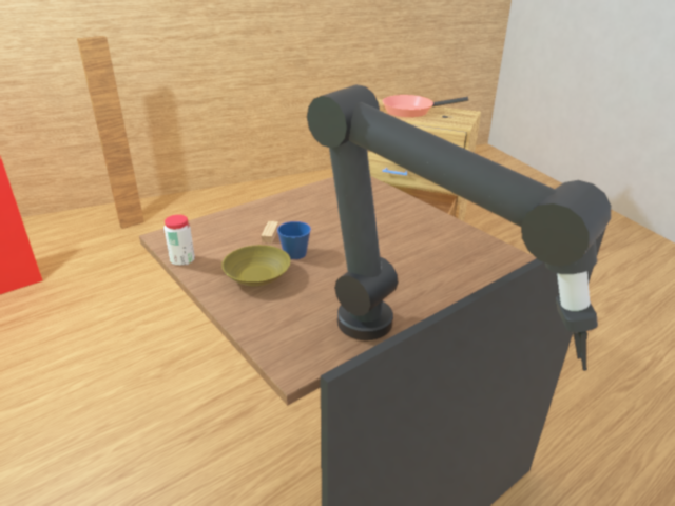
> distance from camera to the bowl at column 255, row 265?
Estimated at 4.7 feet.
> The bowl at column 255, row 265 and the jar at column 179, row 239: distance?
That's roughly 0.7 feet.
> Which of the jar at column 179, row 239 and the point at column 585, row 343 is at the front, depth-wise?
The nearer one is the point at column 585, row 343.
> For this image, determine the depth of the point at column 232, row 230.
Close to 5.3 feet.
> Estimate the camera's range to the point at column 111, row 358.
Roughly 7.4 feet from the viewpoint.
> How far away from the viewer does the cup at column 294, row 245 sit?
The camera is 4.7 feet from the cup at column 294, row 245.
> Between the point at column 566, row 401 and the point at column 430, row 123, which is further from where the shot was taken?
The point at column 430, row 123 is more distant.
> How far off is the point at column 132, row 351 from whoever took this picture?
It's about 7.5 feet away.
